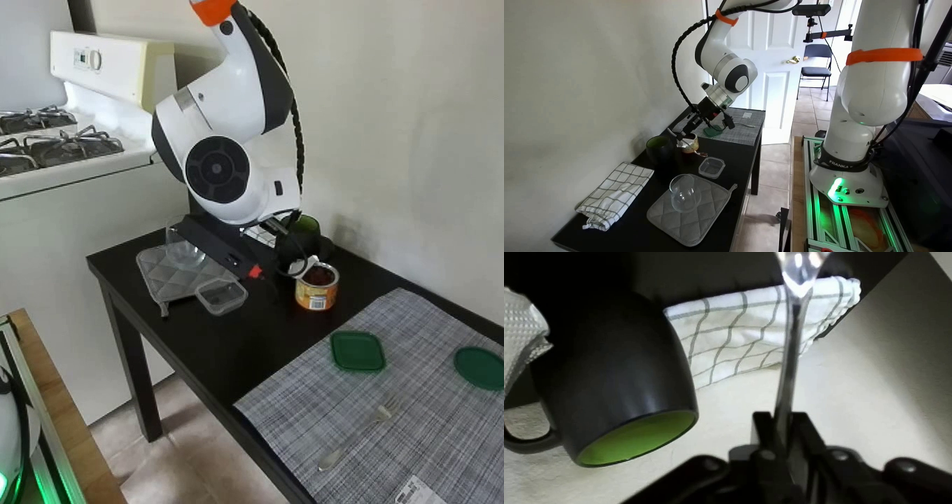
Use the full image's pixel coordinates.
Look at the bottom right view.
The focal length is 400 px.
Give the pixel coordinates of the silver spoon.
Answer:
[796, 305]

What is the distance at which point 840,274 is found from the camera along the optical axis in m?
0.43

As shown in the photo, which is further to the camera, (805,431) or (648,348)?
(648,348)

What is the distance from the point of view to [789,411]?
0.16 m

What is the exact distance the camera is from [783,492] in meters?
0.10

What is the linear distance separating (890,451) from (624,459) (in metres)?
0.40

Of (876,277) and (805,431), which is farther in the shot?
(876,277)

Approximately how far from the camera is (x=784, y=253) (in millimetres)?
140

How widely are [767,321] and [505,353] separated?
26.4 cm

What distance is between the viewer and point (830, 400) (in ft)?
1.81

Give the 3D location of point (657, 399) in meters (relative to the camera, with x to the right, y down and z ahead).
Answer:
(-0.042, 0.013, 0.235)

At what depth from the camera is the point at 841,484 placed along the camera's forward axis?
110 mm

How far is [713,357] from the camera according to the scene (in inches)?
17.16

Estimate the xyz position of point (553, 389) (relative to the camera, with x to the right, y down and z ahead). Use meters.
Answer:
(-0.106, 0.007, 0.238)

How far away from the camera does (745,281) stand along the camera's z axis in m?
0.36

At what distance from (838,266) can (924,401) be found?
309mm

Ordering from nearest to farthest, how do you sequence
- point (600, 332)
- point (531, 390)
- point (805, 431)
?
point (805, 431)
point (600, 332)
point (531, 390)

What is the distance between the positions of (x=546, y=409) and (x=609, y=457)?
54 mm
